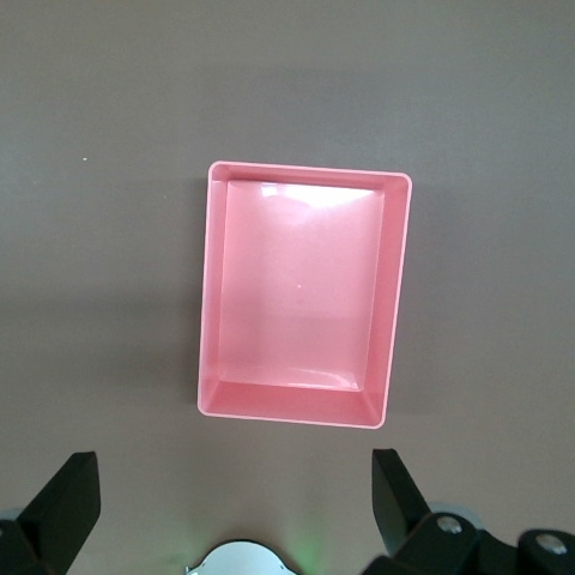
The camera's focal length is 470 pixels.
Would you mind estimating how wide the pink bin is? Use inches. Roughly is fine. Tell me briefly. I'd estimate 10 in.
